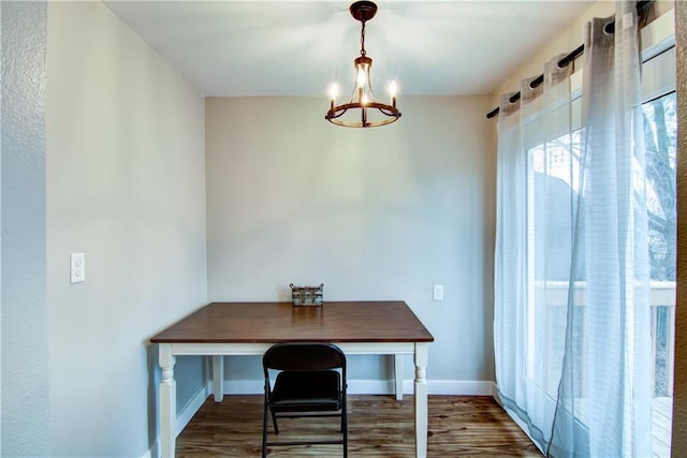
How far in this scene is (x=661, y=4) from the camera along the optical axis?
1.22m

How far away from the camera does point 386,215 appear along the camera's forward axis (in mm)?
2668

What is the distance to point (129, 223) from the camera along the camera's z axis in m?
1.73

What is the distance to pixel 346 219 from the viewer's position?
267 centimetres

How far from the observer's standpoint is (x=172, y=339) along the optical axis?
5.87ft

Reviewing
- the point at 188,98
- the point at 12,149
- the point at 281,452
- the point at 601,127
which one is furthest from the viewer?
the point at 188,98

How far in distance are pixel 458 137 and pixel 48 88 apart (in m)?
2.43

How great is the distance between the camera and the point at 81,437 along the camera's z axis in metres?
1.40

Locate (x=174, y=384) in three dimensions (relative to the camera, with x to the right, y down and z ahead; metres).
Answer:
(-0.90, 0.83, 1.82)

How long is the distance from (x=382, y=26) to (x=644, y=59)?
1.10 meters

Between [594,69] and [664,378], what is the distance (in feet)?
4.27

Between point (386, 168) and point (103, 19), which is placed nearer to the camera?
point (103, 19)

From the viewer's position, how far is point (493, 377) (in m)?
2.67

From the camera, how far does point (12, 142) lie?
0.60m

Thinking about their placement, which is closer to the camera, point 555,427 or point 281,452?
point 555,427

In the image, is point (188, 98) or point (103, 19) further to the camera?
point (188, 98)

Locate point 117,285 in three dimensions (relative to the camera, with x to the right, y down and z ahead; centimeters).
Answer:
(-108, 27, 163)

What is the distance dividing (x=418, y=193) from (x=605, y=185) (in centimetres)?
136

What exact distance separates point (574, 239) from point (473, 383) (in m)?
1.63

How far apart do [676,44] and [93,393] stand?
2.14 metres

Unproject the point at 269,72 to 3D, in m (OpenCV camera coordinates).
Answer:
(-0.48, -1.03, 2.25)

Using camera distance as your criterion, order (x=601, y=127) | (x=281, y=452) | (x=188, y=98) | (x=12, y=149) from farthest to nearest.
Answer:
1. (x=188, y=98)
2. (x=281, y=452)
3. (x=601, y=127)
4. (x=12, y=149)

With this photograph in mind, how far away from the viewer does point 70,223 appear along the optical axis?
136 centimetres
